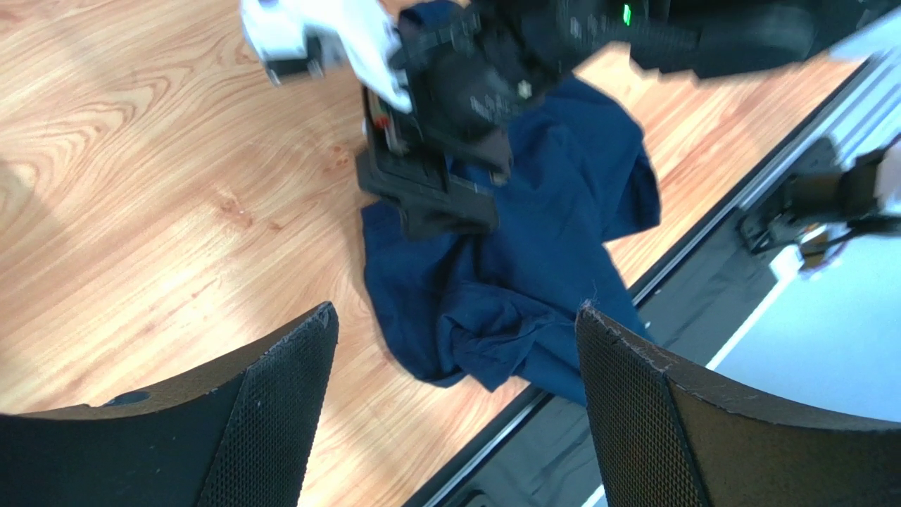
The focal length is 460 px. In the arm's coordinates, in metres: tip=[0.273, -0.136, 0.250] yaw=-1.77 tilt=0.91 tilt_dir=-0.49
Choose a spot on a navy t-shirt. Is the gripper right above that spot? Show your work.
Navy t-shirt: pixel (528, 264)
Where the gripper would land: (354, 274)
Gap right in the picture ≈ 0.142 m
Gap up in the picture ≈ 0.009 m
Picture right, in the arm's axes = (cos(yaw), sin(yaw)) = (cos(-1.77), sin(-1.77)) = (-0.198, -0.980)
Picture up, in the arm's axes = (-sin(yaw), cos(yaw)) = (0.980, -0.198)
Move = gap right × picture right + gap up × picture up = 0.142 × (-0.198, -0.980) + 0.009 × (0.980, -0.198) = (-0.019, -0.141) m
New position = tip + move = (0.273, -0.136) + (-0.019, -0.141) = (0.254, -0.277) m
Length of the move = √((-0.019)² + (-0.141)²) = 0.142 m
Lined up (within 0.02 m)? 0.142 ≥ 0.02, so no
